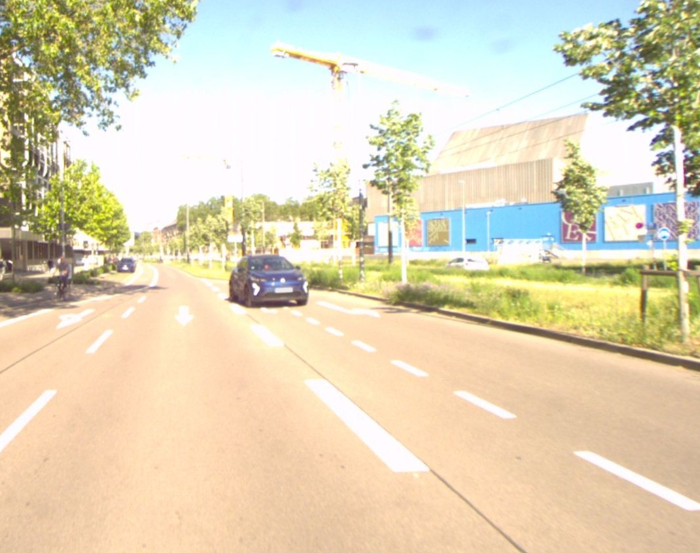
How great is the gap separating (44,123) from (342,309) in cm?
970

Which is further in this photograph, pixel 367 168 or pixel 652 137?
pixel 367 168

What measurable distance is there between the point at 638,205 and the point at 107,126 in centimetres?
7915

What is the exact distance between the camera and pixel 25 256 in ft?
167

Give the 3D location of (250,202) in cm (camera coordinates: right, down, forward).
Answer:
(-763, -543, 4334)

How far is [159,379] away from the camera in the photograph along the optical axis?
775 cm

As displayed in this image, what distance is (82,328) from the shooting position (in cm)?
1303

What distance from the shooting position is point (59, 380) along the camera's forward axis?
296 inches

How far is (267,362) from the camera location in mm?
9239

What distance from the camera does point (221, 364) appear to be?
8.95 metres

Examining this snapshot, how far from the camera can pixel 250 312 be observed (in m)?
16.9

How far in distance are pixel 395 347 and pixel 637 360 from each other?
3.29 m

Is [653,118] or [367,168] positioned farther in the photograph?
[367,168]

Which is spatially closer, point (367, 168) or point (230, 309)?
point (230, 309)

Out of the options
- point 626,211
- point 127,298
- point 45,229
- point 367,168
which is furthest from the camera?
point 626,211

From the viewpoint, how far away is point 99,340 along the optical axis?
1121cm

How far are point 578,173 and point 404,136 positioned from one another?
1211 centimetres

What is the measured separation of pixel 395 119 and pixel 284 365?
1315 cm

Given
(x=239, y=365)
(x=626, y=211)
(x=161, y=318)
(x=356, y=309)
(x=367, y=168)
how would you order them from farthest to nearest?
(x=626, y=211) → (x=367, y=168) → (x=356, y=309) → (x=161, y=318) → (x=239, y=365)

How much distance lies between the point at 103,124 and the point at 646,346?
14.6m

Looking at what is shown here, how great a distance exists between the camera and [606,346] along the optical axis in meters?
10.2

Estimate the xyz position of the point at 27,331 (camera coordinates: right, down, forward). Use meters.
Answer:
(-7.65, 1.34, 12.70)

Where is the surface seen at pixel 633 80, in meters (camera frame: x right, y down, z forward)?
(3.99, -2.98, 10.49)
